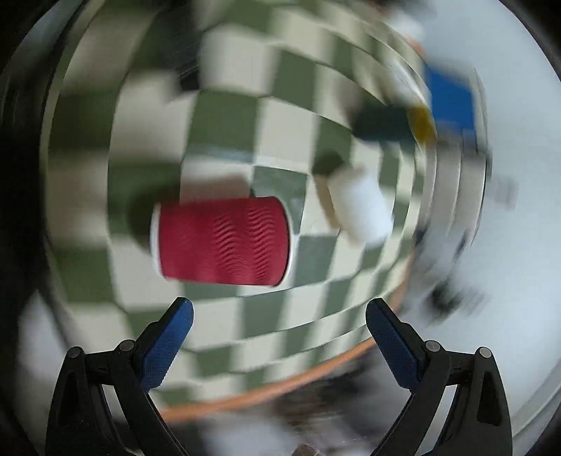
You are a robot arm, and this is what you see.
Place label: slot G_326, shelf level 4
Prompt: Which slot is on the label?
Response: G_326

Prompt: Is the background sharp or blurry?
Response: Blurry

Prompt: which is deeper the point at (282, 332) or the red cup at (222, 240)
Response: the point at (282, 332)

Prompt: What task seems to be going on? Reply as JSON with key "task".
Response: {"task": "reaching for a cup"}

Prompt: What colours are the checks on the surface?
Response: Green and white

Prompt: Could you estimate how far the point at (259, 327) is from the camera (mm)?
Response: approximately 307 mm

